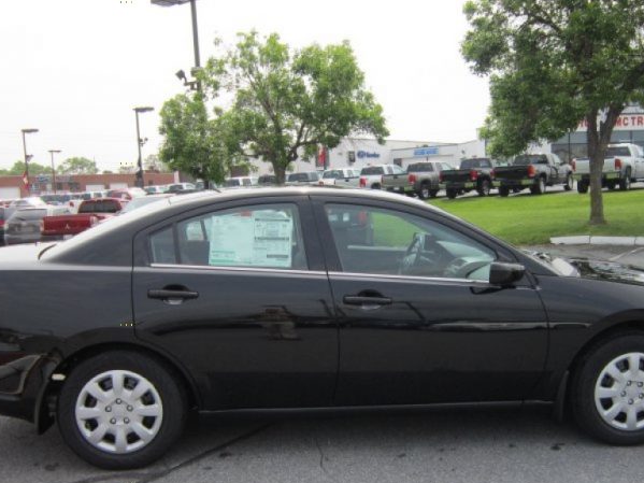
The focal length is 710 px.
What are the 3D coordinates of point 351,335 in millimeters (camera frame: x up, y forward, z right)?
(-530, 3977, 165)

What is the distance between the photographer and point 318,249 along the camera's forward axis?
4108 millimetres

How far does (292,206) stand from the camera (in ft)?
13.8

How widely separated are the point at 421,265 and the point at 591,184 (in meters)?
12.9

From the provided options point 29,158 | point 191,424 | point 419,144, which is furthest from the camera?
point 419,144

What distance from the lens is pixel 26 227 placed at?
21064 mm

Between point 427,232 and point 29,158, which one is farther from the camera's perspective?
point 29,158

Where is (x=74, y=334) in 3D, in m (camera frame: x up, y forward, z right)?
(-0.51, 3.88, -1.36)

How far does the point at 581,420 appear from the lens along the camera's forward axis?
412 centimetres

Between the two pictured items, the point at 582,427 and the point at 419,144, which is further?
the point at 419,144

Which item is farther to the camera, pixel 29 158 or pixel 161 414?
pixel 29 158

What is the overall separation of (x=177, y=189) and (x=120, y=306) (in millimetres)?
41759

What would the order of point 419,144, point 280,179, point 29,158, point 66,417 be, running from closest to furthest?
point 66,417 < point 280,179 < point 29,158 < point 419,144

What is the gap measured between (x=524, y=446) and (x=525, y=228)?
12.7m

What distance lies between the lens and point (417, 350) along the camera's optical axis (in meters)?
4.01

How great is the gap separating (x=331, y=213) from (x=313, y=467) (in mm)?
1475

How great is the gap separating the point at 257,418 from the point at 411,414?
0.91 m

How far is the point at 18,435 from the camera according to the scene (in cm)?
460

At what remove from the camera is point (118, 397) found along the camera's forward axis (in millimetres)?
3912

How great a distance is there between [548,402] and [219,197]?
7.60ft

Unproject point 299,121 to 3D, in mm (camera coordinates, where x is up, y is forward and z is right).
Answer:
(3489, 20659, -652)

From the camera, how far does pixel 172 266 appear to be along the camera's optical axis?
4.05 m

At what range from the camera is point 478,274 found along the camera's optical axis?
4189 mm
